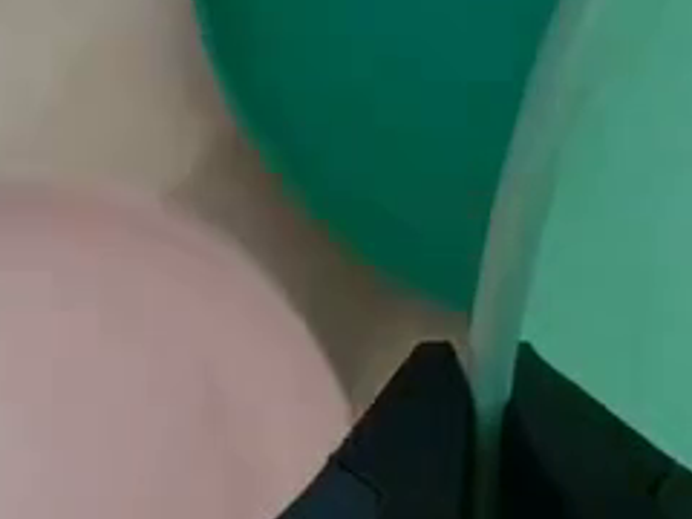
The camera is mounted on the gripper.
Check the photo: how much farther is the surface at (194,393) than the surface at (494,506)? No need to be exact. Say it as you would aloud.
Answer:
Twenty centimetres
Check the photo: how much farther is the surface at (595,350) than the surface at (624,459)? No need to be exact. Say it as you would aloud.
Answer:
Four centimetres
Check the photo: how much farther is the surface at (474,148) than the surface at (630,229)? No need to be exact. Say it as you would aloud.
Answer:
Twenty centimetres
Depth of the surface at (670,260) from the viewer? No need to be exact. Say it as you would aloud.
Answer:
Twelve centimetres
